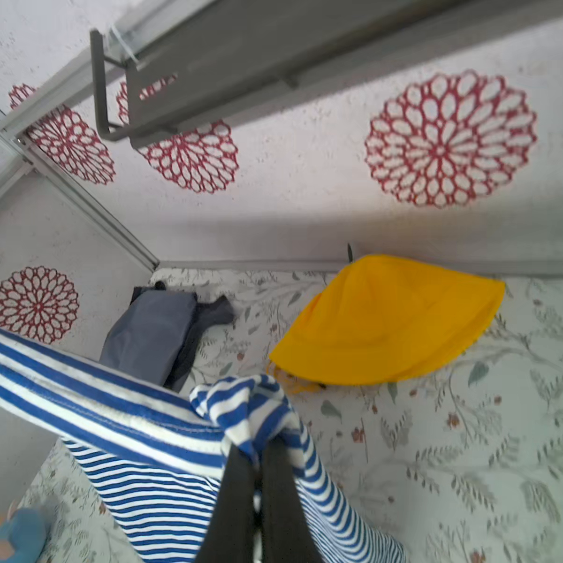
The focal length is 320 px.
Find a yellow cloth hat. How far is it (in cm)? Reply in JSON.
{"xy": [400, 313], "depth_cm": 44.0}
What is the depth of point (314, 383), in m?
0.465
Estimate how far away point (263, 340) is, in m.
0.555
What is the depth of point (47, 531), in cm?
55.7
